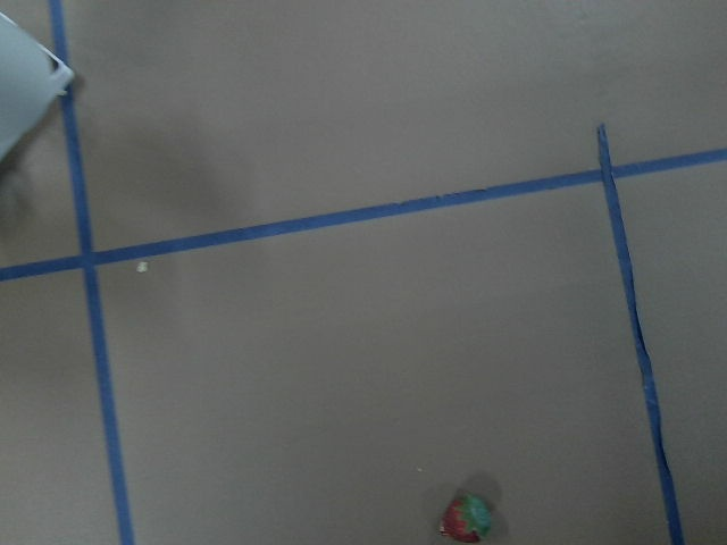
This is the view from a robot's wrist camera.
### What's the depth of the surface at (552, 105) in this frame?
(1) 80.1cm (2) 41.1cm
2

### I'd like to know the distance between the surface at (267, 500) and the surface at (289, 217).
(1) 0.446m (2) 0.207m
2

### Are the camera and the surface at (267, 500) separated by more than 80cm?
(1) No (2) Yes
1

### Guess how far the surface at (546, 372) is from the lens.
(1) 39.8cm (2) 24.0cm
1

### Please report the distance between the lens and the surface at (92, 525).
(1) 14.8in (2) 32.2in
1

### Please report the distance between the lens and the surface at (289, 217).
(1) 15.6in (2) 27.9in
1

